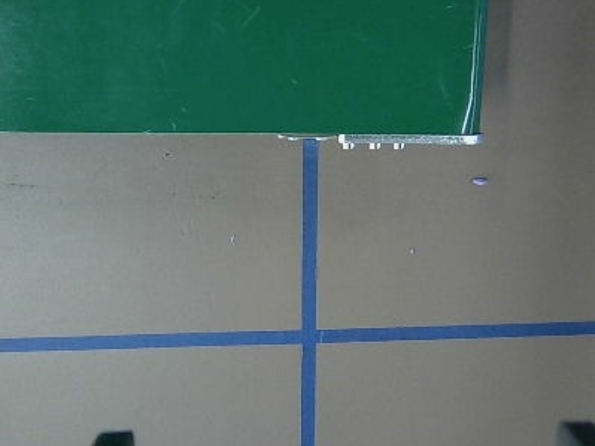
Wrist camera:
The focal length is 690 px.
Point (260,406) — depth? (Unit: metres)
roughly 0.50 metres
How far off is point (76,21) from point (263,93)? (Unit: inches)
roughly 4 inches
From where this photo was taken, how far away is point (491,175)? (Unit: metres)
roughly 0.46 metres
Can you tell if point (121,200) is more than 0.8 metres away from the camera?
no
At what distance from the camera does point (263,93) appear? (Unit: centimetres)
roughly 37 centimetres
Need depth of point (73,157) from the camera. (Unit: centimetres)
roughly 44 centimetres
